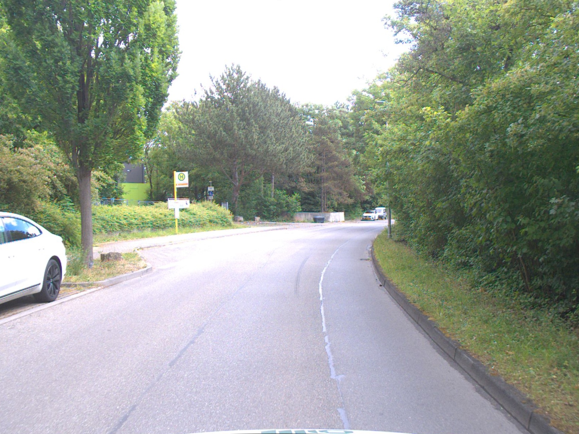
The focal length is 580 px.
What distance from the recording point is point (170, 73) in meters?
14.5

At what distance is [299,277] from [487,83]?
249 inches

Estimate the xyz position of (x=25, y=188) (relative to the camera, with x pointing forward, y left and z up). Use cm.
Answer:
(1588, 726, 74)

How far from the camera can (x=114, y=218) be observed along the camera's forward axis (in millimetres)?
28266

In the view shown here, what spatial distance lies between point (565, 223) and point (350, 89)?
2357 cm

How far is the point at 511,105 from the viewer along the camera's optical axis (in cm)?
752

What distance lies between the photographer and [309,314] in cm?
892

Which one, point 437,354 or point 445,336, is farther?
point 445,336

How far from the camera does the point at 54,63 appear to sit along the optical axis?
38.0 ft

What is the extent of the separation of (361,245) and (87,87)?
15.5m

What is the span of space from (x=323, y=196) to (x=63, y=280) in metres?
63.0

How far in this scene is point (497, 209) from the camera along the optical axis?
969 centimetres

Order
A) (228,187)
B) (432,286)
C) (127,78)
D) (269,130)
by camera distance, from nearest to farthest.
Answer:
(432,286) → (127,78) → (269,130) → (228,187)

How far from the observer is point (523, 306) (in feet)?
28.2

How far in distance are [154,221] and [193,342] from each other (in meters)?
26.3

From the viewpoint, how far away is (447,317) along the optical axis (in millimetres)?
7789

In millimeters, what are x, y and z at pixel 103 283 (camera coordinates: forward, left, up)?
(11392, 3645, -1243)

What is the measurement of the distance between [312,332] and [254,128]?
4852 cm

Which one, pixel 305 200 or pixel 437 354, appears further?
pixel 305 200

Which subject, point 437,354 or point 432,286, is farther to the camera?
point 432,286

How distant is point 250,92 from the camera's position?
5509 cm

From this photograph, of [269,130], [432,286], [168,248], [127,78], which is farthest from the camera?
[269,130]

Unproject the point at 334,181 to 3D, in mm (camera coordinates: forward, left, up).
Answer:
(69978, -5393, 4076)
